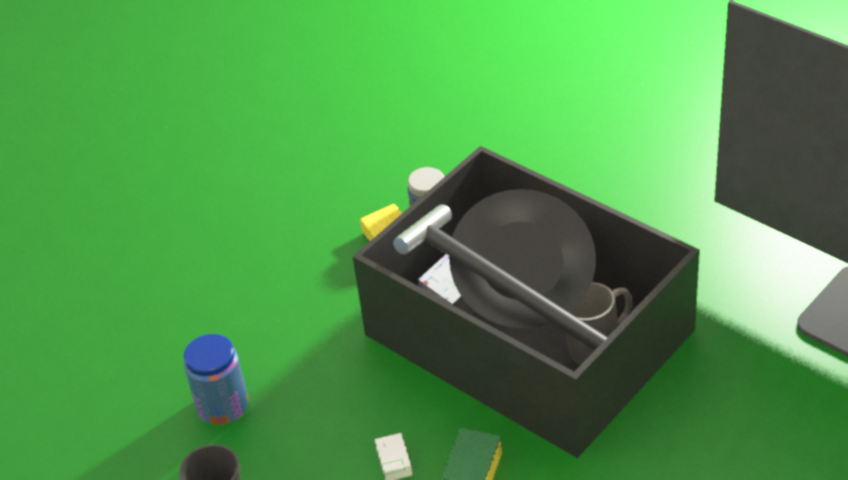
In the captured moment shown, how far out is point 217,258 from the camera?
2493 millimetres

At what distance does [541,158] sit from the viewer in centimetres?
260.5

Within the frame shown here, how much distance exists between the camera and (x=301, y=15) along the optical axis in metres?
2.96

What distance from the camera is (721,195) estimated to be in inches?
92.06

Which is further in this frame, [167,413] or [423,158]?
[423,158]

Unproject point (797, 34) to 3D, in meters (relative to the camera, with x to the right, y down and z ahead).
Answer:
(0.500, -0.275, 2.049)

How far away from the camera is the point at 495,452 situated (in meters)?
2.12

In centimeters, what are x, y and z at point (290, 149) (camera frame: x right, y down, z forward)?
(-23.4, -15.8, 267.7)

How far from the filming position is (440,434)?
219.3 cm

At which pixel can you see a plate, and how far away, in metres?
(526, 253), 2.244 metres

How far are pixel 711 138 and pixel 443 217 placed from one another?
596mm

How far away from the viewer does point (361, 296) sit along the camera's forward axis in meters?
2.28

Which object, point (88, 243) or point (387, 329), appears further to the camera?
point (88, 243)

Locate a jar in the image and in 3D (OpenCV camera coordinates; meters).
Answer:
[215, 379], at (-0.295, 0.197, 2.167)

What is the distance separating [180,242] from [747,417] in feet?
3.17

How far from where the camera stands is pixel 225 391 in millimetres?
2189

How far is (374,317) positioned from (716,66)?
0.86 meters

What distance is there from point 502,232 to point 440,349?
0.646 ft

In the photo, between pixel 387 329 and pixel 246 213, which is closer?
pixel 387 329
